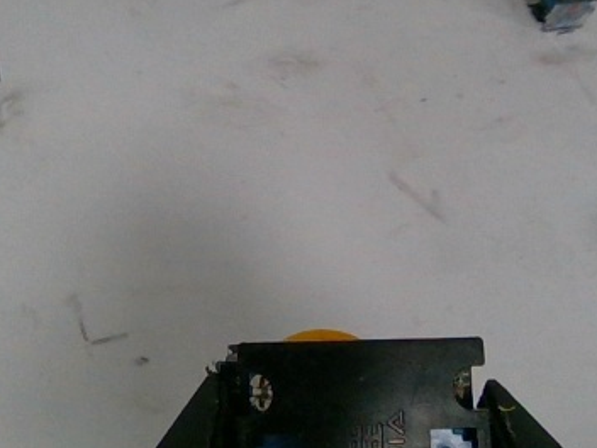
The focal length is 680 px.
**How far away from the viewer does the spot at pixel column 329, row 209 sit? Answer in centimeters.**
37 cm

**Looking at this photo, what's the depth of the spot at pixel column 348, row 408? Answer in centimeters.**
9 cm

**nearer the camera? the spot at pixel column 280, row 430 or the spot at pixel column 253, row 330**
the spot at pixel column 280, row 430

**Camera-to-spot at pixel column 519, row 331 range? Answer in centimeters.**
35 cm

**how far away is the spot at pixel column 368, row 228 from the camera in this shot
Answer in centimeters.**
37 cm

**What depth would a depth sensor at the camera report for the spot at pixel column 114, row 207? Answer in centimeters.**
36 cm

